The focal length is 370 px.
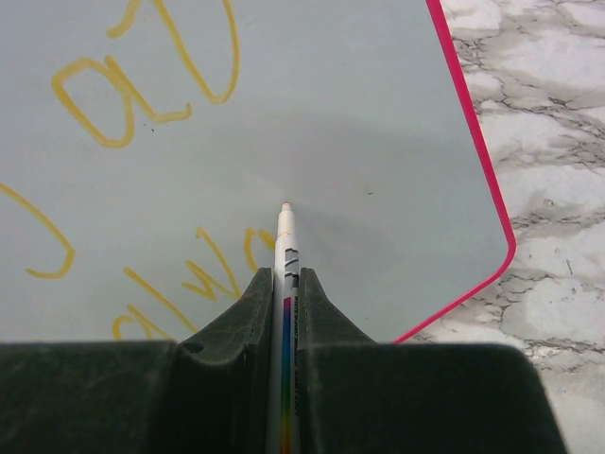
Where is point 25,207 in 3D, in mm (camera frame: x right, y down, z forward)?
(-121, -9, 159)

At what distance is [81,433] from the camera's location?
0.099 ft

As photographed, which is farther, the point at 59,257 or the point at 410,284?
the point at 410,284

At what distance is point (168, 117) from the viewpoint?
6.20 inches

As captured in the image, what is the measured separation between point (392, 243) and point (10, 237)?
0.639ft

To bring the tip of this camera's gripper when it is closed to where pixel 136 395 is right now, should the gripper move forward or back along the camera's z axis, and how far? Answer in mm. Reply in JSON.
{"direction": "back", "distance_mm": 116}

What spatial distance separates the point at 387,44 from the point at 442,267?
14.6cm

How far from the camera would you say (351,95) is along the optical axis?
17.4cm

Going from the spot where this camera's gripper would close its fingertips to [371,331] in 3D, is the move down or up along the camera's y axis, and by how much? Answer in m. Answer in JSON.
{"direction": "down", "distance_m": 0.052}

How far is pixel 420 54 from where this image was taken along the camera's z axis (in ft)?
0.569

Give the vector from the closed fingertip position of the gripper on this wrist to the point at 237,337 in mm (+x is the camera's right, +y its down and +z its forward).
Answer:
(-9, 4, -67)

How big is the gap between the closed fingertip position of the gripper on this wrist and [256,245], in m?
0.056

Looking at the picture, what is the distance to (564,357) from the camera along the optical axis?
25.5cm

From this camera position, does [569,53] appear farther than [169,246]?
Yes

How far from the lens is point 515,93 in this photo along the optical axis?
1.069 ft

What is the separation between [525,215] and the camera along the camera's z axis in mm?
292

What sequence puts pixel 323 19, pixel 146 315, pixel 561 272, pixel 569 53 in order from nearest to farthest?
pixel 323 19
pixel 146 315
pixel 561 272
pixel 569 53

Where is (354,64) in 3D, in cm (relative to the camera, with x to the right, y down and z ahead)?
(2.3, -7.4, 16.7)

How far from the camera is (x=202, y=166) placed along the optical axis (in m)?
0.172

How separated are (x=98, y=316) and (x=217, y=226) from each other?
0.270 ft

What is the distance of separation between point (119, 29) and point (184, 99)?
33mm

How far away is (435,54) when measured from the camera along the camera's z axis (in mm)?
175

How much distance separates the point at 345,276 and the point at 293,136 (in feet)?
0.310

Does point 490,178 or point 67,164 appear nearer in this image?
point 67,164

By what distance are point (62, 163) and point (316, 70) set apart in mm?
116

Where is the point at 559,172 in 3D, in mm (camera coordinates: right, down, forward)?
(204, -45, 294)

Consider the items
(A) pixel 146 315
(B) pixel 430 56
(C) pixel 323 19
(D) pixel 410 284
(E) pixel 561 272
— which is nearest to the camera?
(C) pixel 323 19
